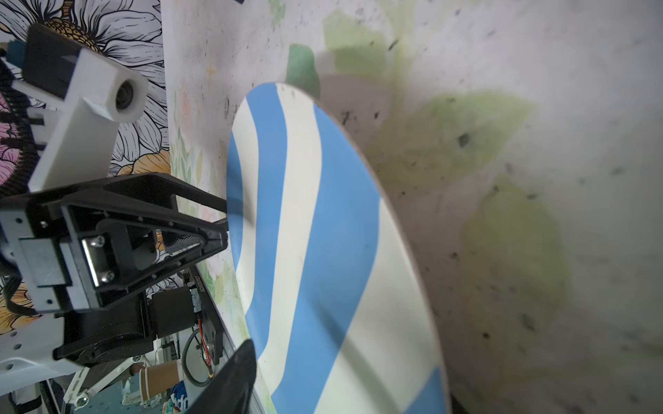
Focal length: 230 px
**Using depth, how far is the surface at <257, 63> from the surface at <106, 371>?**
0.363 m.

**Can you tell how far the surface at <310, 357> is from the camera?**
0.117 m.

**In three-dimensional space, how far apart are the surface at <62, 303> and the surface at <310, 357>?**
0.144 m.

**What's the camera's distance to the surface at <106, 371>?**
0.262 m.

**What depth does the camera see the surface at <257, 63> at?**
0.162 m.

